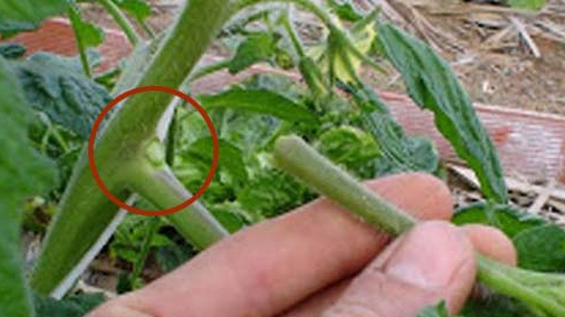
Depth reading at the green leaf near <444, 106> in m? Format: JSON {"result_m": 0.562}
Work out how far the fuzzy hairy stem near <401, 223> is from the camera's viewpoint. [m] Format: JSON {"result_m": 0.538}
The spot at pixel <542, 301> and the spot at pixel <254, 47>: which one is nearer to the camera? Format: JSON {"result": "spot at pixel <542, 301>"}
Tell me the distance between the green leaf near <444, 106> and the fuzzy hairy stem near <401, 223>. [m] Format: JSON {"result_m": 0.044}
